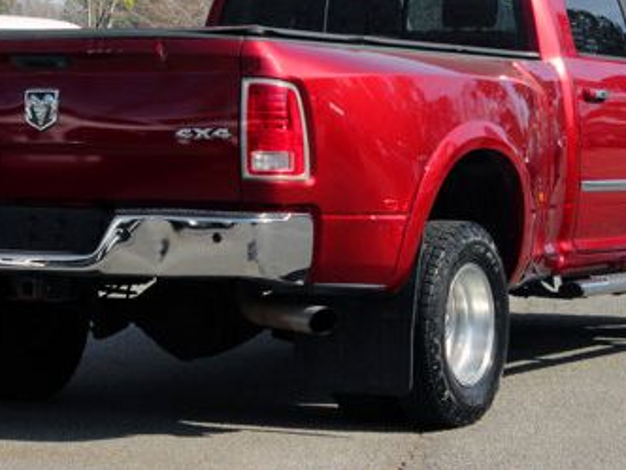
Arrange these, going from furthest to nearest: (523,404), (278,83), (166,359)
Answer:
(166,359) > (523,404) > (278,83)

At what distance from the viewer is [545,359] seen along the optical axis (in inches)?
414

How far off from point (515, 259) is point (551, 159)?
47cm

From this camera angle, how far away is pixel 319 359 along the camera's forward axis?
798cm

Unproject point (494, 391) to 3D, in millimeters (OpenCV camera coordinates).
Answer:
(753, 647, 8561)

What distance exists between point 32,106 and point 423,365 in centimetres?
181

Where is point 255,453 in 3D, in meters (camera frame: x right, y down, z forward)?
(-0.22, 0.83, 7.86)

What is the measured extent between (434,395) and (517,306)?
5.01 metres

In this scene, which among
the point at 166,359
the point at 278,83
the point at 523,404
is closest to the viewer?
the point at 278,83

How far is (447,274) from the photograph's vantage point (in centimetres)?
808

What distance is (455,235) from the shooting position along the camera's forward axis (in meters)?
8.25

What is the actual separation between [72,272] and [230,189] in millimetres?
720

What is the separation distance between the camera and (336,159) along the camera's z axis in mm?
7575

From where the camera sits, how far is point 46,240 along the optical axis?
308 inches

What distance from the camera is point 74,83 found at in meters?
7.75

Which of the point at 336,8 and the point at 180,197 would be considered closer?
the point at 180,197

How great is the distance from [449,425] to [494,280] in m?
0.68

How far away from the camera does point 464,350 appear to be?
27.8 ft

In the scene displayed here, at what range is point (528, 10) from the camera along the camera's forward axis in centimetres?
933

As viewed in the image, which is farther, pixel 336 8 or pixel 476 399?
pixel 336 8

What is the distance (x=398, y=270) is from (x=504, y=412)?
1258 mm

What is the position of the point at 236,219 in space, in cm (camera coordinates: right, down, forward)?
(-27, -5, 739)
